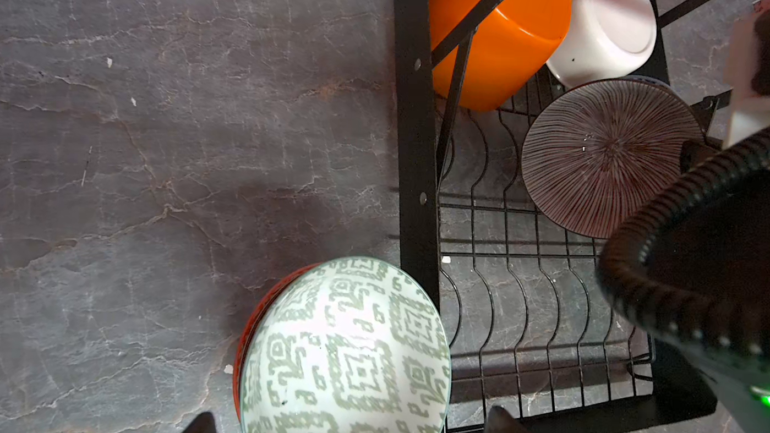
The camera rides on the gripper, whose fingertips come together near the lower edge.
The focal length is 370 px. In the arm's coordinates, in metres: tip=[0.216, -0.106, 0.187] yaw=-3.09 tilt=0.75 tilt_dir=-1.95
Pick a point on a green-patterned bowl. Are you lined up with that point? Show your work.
Green-patterned bowl: at (342, 388)
Where the gripper would land if lowered vertically: (278, 363)
Error right in the image ≈ 0.041 m
Error up in the image ≈ -0.017 m
Image right, in the arm's axes = (cos(yaw), sin(yaw)) = (cos(-3.09), sin(-3.09)) = (-0.999, -0.052)
Image up, in the arm's axes = (-sin(yaw), cos(yaw)) = (0.052, -0.999)
Move = error right × image right + error up × image up = 0.041 × (-0.999, -0.052) + (-0.017) × (0.052, -0.999) = (-0.042, 0.015) m
New position = tip + move = (0.216, -0.106) + (-0.042, 0.015) = (0.174, -0.091) m
Distance to move = √((-0.042)² + 0.015²) = 0.045 m
Lined up (within 0.02 m)? 0.045 ≥ 0.02, so no
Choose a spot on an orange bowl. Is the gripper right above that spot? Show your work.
Orange bowl: at (502, 21)
Where the gripper would land if lowered vertically: (278, 363)
Error right in the image ≈ 0.135 m
Error up in the image ≈ 0.199 m
Image right, in the arm's axes = (cos(yaw), sin(yaw)) = (cos(-3.09), sin(-3.09)) = (-0.999, -0.052)
Image up, in the arm's axes = (-sin(yaw), cos(yaw)) = (0.052, -0.999)
Move = error right × image right + error up × image up = 0.135 × (-0.999, -0.052) + 0.199 × (0.052, -0.999) = (-0.125, -0.206) m
New position = tip + move = (0.216, -0.106) + (-0.125, -0.206) = (0.091, -0.312) m
Distance to move = √((-0.125)² + (-0.206)²) = 0.241 m
Lined up (within 0.02 m)? 0.241 ≥ 0.02, so no
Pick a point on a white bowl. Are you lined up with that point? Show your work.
White bowl: at (610, 27)
Where the gripper would land if lowered vertically: (278, 363)
Error right in the image ≈ 0.285 m
Error up in the image ≈ 0.253 m
Image right, in the arm's axes = (cos(yaw), sin(yaw)) = (cos(-3.09), sin(-3.09)) = (-0.999, -0.052)
Image up, in the arm's axes = (-sin(yaw), cos(yaw)) = (0.052, -0.999)
Move = error right × image right + error up × image up = 0.285 × (-0.999, -0.052) + 0.253 × (0.052, -0.999) = (-0.272, -0.268) m
New position = tip + move = (0.216, -0.106) + (-0.272, -0.268) = (-0.056, -0.374) m
Distance to move = √((-0.272)² + (-0.268)²) = 0.382 m
Lined up (within 0.02 m)? 0.382 ≥ 0.02, so no
